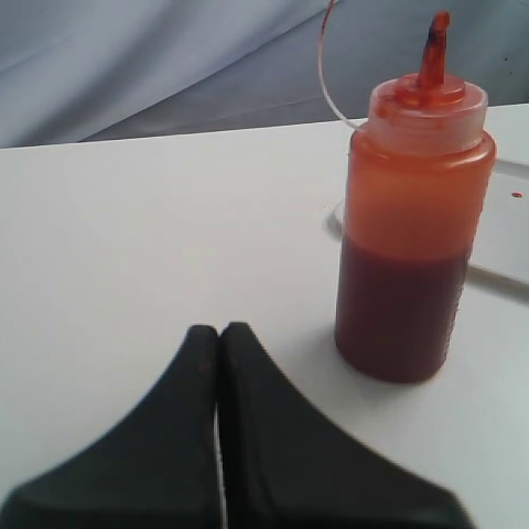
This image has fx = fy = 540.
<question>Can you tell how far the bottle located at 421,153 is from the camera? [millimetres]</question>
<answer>267 mm</answer>
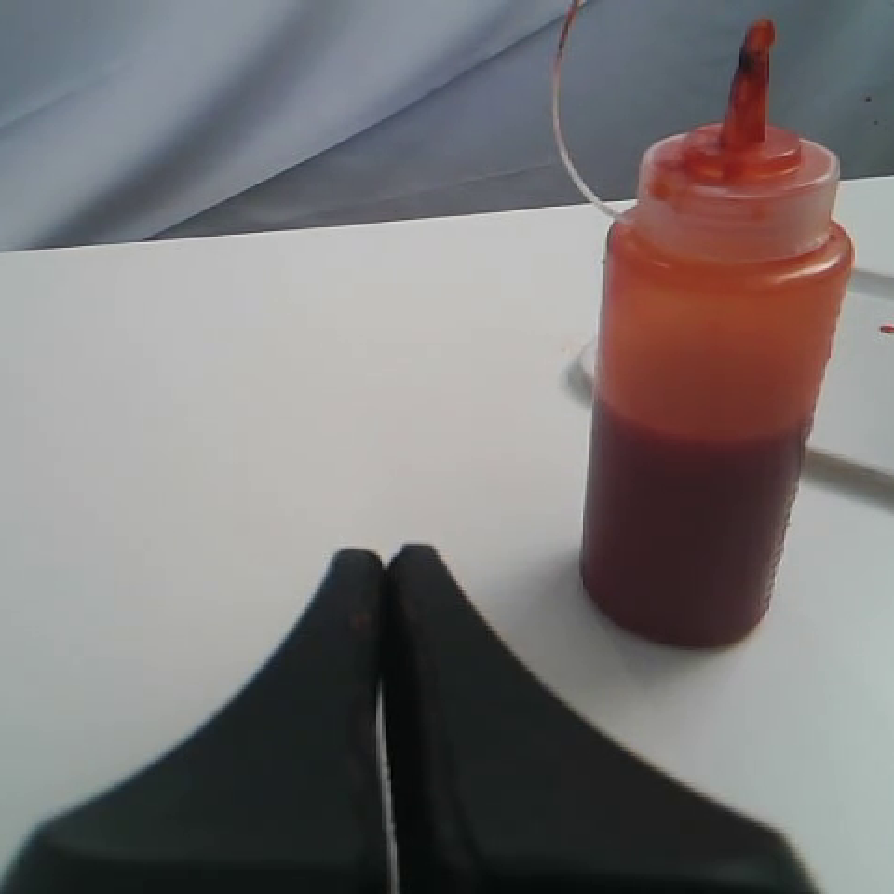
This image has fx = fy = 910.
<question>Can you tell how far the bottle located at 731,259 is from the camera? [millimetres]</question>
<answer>267 mm</answer>
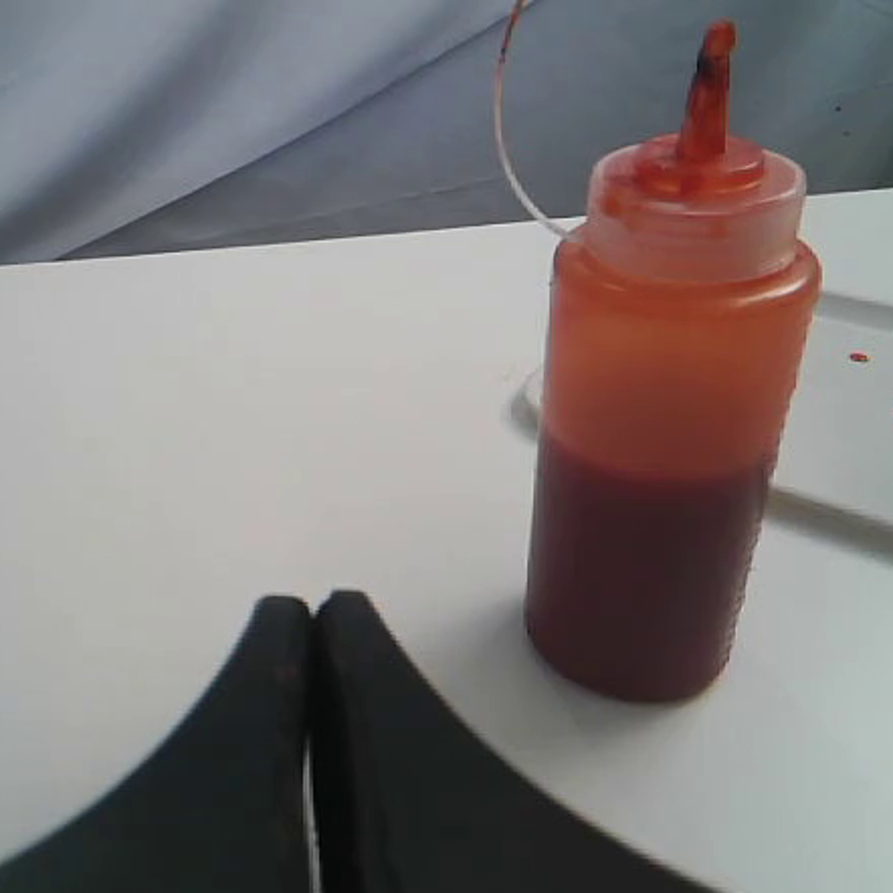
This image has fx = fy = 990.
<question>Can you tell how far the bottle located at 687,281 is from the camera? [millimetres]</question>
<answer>267 mm</answer>
